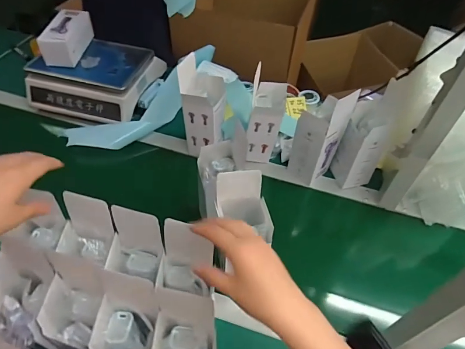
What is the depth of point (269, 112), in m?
0.726
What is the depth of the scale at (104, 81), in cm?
93.6
